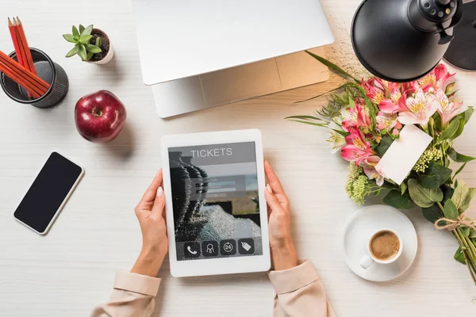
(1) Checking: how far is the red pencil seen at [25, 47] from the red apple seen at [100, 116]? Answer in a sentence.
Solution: I'd say 165 mm.
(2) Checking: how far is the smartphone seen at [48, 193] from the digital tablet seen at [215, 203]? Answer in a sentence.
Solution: I'd say 289 mm.
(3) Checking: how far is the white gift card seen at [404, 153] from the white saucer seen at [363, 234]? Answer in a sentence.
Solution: I'd say 180 mm.
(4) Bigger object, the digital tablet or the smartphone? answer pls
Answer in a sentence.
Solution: The bigger one is the digital tablet.
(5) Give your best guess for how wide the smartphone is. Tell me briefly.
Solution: Somewhere near 65 mm.
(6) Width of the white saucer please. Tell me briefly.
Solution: Somewhere near 131 mm.
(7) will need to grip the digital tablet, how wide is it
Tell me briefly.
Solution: Approximately 168 mm.
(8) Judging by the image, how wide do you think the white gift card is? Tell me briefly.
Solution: The white gift card: about 46 mm.
